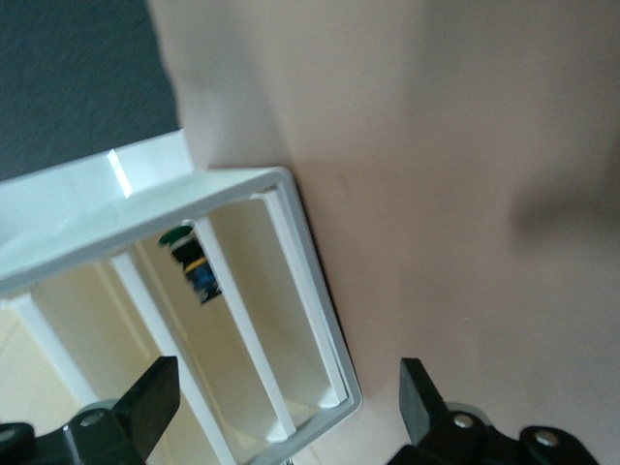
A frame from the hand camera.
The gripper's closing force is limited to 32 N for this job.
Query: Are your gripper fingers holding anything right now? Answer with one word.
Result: No
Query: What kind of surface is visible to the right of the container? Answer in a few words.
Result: A plain, pale beige surface.
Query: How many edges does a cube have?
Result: A cube has 12 edges.
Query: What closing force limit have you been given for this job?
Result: The closing force limit is 32 N.
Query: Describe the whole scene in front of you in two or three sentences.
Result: A white container with several long compartments sits on a pale surface, and one compartment holds a small part with a green top and a dark body. The two black fingers of my gripper are visible along the bottom edge. A dark area fills the upper left corner.
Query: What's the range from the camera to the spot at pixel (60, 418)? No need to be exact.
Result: 36 cm
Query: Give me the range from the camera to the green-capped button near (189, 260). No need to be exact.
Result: 36 cm
